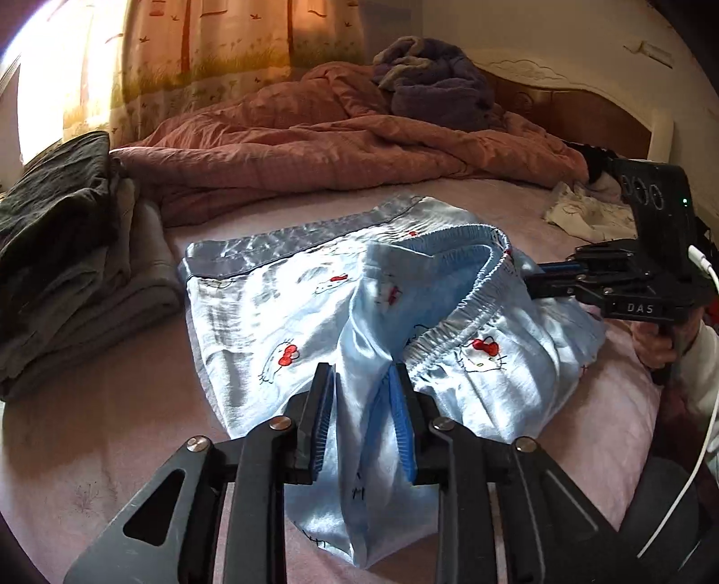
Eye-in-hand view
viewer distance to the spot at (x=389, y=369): 11.1 centimeters
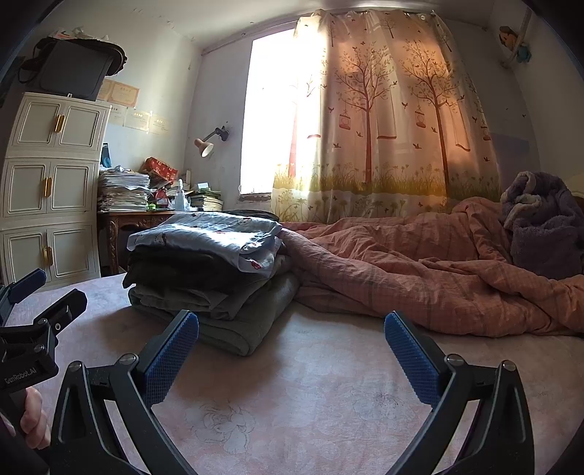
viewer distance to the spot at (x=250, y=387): 21.7 centimeters
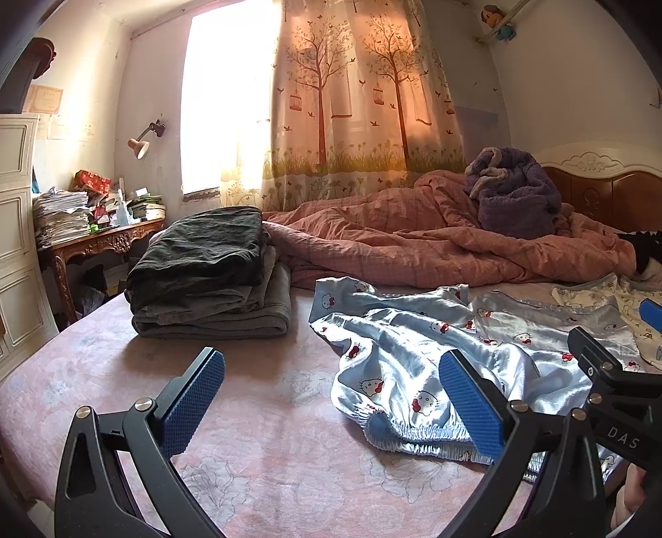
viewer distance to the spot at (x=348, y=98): 118.7 centimeters
